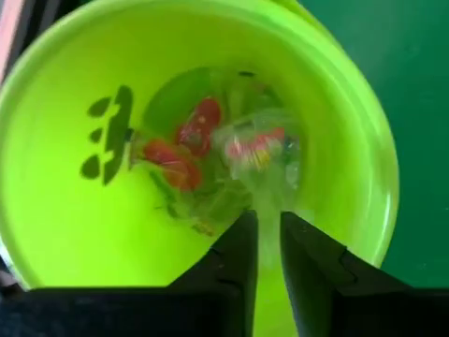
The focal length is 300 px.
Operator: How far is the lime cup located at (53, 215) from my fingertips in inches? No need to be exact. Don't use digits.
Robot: four inches
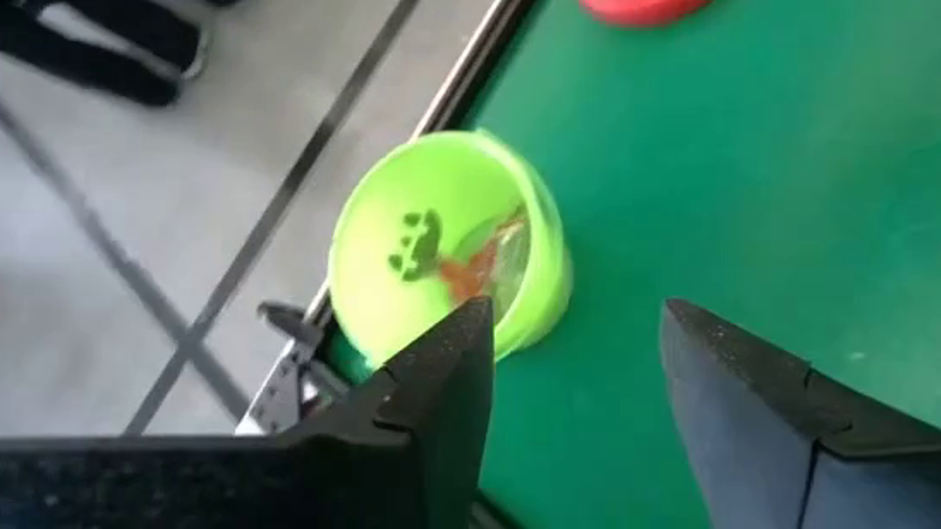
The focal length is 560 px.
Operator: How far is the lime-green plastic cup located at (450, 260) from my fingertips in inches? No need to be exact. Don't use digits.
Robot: thirteen inches
